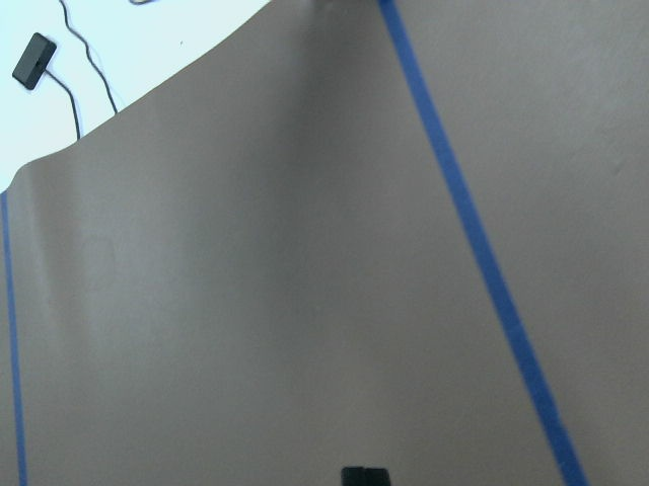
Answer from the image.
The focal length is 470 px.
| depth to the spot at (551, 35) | 0.275m. |
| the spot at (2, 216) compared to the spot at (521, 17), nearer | The spot at (521, 17). |
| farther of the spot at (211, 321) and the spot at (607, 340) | The spot at (211, 321). |
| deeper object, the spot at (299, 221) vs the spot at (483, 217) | The spot at (299, 221). |
